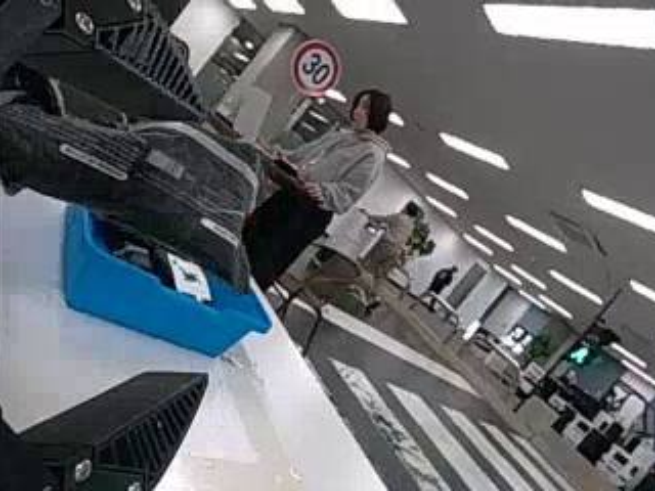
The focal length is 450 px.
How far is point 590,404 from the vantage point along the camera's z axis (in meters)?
6.33

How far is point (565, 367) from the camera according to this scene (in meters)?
6.43

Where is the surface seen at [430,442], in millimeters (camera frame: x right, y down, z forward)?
(784, 1493, 3292)

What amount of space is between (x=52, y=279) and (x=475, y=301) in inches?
259.86

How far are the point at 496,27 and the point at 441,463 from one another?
3087mm

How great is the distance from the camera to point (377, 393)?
11.417 feet

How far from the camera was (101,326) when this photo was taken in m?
0.48

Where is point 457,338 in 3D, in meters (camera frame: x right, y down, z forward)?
(1.936, 1.383, 6.448)

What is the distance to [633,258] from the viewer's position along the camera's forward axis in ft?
16.01

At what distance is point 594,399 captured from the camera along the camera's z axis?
634.5cm

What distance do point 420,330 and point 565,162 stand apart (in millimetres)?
3226

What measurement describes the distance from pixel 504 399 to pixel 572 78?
4848mm

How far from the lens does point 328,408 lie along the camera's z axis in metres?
0.66

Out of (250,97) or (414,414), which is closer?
(250,97)

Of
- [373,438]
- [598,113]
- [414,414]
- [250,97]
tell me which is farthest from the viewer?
[414,414]

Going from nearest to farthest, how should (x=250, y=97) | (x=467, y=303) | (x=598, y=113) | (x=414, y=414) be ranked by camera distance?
(x=250, y=97) < (x=598, y=113) < (x=414, y=414) < (x=467, y=303)

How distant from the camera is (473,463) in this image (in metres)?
3.48

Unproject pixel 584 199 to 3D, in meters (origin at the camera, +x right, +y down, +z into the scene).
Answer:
(2.719, -0.489, 4.450)

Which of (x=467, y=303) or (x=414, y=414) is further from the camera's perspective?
(x=467, y=303)

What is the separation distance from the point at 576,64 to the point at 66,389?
3.38 m

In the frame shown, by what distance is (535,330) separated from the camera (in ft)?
21.15

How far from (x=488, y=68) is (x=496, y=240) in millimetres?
3451

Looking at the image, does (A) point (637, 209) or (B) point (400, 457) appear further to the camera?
(A) point (637, 209)
